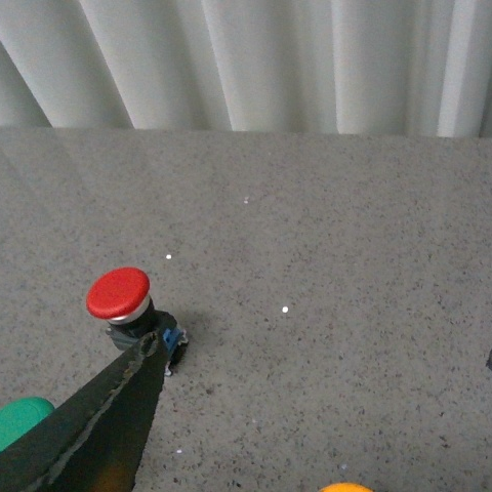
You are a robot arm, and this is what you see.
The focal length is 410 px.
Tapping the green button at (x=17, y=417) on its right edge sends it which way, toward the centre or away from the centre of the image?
away from the centre
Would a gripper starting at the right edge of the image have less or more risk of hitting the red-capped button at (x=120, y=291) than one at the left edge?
less
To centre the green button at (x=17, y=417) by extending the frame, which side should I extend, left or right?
left
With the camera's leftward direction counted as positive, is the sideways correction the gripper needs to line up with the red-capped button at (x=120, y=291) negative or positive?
positive
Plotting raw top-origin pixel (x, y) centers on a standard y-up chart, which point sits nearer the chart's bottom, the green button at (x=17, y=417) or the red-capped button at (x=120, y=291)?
the red-capped button
